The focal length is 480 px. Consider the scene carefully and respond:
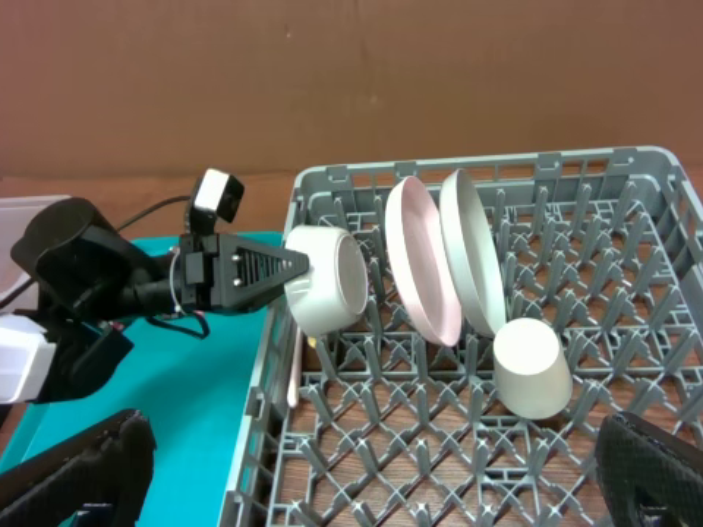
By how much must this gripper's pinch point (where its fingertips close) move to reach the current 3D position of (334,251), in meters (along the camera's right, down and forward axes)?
(-0.020, -0.046, 0.366)

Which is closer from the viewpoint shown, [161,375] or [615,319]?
[615,319]

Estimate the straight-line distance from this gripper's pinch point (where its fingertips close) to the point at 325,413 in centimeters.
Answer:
42.9

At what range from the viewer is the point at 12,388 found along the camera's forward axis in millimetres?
371

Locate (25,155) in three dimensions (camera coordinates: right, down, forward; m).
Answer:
(-0.601, -0.199, 0.899)

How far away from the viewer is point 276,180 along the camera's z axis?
829mm

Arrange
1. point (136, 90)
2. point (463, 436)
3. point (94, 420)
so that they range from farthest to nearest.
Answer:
1. point (136, 90)
2. point (94, 420)
3. point (463, 436)

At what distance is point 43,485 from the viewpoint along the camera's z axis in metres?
0.067

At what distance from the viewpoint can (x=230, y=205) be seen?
18.34 inches

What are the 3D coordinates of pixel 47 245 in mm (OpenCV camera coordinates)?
(-242, -15, 389)

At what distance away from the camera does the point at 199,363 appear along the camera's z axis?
0.614m

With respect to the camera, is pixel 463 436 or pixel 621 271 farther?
pixel 621 271

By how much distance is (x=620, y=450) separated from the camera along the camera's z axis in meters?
0.084

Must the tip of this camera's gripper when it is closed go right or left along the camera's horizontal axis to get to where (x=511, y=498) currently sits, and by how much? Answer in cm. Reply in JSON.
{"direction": "right", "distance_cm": 14.6}

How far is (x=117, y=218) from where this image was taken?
834 mm

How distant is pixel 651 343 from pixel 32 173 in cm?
106.5

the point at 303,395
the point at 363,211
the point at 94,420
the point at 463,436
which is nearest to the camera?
the point at 463,436

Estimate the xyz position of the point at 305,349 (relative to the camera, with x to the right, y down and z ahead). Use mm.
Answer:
(-54, 103, 576)

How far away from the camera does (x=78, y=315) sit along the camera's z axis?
41.5cm

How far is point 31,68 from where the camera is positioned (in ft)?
2.457

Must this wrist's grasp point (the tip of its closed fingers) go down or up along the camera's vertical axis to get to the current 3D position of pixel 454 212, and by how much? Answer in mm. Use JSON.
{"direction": "up", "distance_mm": 81}

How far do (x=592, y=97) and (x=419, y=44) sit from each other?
9.85 inches

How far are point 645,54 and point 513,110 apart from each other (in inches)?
6.84

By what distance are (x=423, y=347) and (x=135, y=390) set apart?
0.368 meters

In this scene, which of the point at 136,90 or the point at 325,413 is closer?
the point at 325,413

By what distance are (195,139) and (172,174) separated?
4.10 inches

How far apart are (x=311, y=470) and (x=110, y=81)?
64.6 cm
